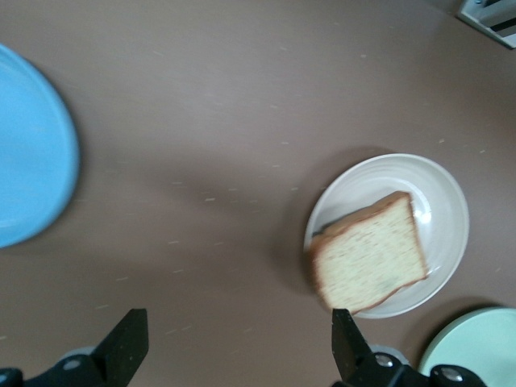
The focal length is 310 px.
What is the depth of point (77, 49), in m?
0.30
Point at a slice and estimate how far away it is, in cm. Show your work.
Pixel: (368, 255)
Opposite edges: (314, 284), (416, 233)
Size in the image = √((416 − 314)² + (284 − 233)²) = 114 px
Actual size ≈ 13.4 cm
Depth = focal length × actual size / size in the image = 310 × 13.4 / 114 = 36.4 cm
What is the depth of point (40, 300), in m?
0.34
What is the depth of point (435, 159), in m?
0.38
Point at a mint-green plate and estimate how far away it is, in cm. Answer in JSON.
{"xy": [477, 342], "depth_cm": 43.6}
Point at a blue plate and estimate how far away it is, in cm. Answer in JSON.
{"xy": [38, 139], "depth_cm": 30.0}
